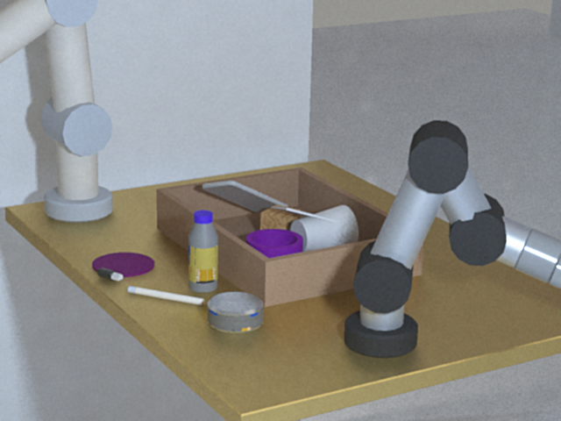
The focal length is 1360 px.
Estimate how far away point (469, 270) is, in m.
2.292
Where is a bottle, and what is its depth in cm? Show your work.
Position in the image: (202, 253)
Edge pixels: (203, 210), (203, 291)
Apparent span = 291 − 210 = 81 px
Real span ≈ 13.1 cm
Depth = focal length × real span ÷ apparent span = 1360 × 13.1 ÷ 81 = 220.0 cm
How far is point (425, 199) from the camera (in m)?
1.894
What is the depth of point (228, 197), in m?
2.418
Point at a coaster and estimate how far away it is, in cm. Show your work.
Position in the image: (124, 263)
Edge pixels: (92, 264), (154, 264)
Apparent span = 154 − 92 = 62 px
Real span ≈ 10.3 cm
Depth = focal length × real span ÷ apparent span = 1360 × 10.3 ÷ 62 = 225.9 cm
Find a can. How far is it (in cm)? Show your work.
Position in the image: (235, 312)
Edge pixels: (207, 312), (263, 312)
Apparent span = 263 − 207 = 56 px
Real span ≈ 8.4 cm
Depth = focal length × real span ÷ apparent span = 1360 × 8.4 ÷ 56 = 204.0 cm
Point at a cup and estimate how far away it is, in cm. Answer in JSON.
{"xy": [327, 229], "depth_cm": 229.5}
